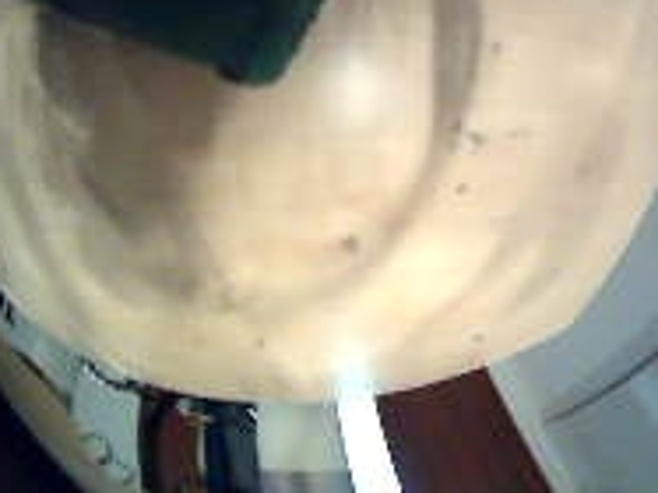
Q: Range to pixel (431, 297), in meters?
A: ~0.148 meters
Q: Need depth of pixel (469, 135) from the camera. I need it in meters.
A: ~0.079 meters
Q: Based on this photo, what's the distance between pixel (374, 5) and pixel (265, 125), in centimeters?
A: ~4.9 centimeters
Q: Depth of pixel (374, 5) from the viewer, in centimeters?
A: ~5.0 centimeters
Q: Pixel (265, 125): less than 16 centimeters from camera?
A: yep
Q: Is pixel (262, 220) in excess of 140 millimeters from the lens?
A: nope
